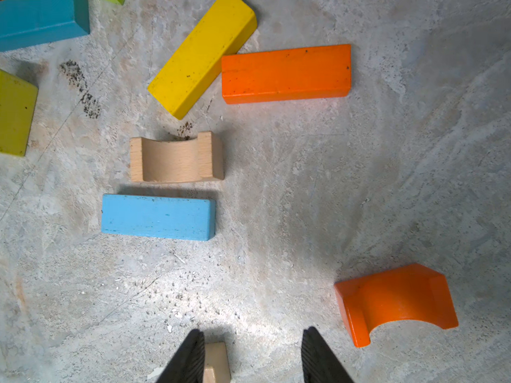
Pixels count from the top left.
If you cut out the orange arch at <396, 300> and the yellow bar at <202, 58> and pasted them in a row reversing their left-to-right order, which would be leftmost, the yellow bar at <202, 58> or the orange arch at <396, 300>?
The orange arch

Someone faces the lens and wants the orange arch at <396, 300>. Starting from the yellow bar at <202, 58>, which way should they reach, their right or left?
Left

